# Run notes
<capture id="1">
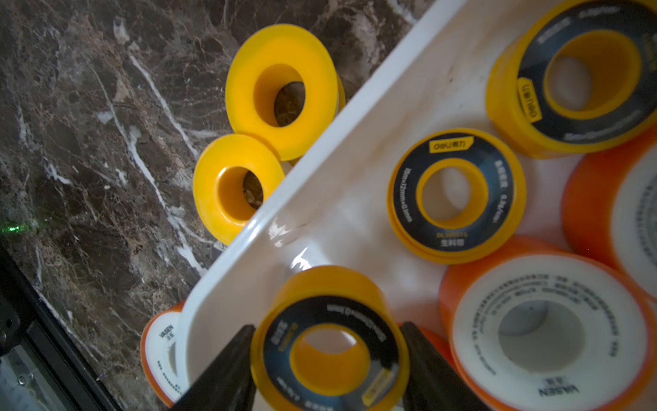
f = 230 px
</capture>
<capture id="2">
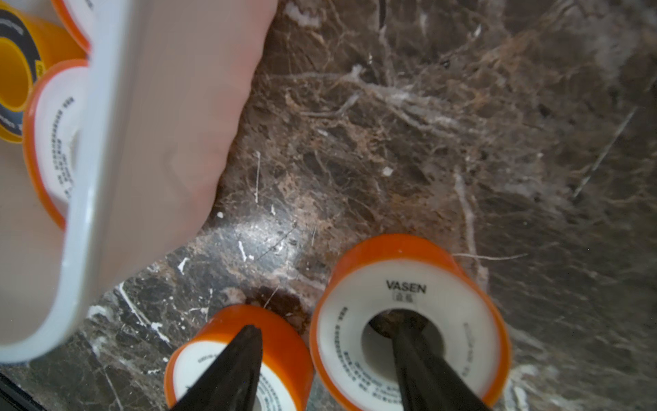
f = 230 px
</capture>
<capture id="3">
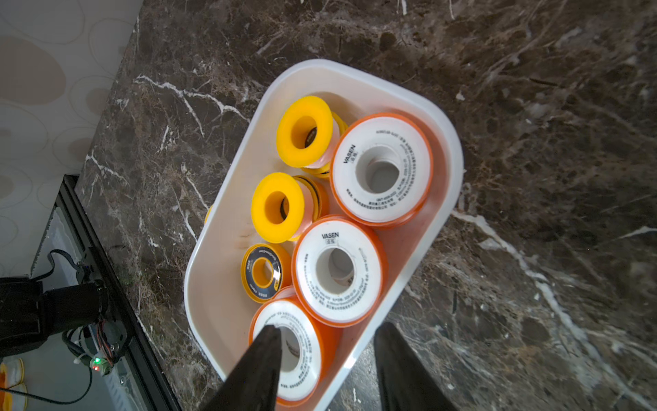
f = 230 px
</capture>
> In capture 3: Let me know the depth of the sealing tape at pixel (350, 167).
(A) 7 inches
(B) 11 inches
(A) 7 inches
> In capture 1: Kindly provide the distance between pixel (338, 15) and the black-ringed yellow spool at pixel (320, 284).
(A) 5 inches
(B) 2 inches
(A) 5 inches
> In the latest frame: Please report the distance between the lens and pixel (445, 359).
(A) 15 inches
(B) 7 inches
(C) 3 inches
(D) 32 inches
(B) 7 inches
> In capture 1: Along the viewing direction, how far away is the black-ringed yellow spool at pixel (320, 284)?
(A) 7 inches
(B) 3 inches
(B) 3 inches
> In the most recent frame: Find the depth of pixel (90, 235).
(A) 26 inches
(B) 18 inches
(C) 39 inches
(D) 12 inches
(B) 18 inches
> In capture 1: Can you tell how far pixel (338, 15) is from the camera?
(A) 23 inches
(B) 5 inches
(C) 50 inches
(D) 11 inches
(B) 5 inches
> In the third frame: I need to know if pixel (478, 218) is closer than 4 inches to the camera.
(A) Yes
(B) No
(B) No
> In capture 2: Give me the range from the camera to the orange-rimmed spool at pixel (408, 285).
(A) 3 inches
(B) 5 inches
(A) 3 inches
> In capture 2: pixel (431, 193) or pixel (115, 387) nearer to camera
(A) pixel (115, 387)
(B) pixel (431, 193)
(B) pixel (431, 193)
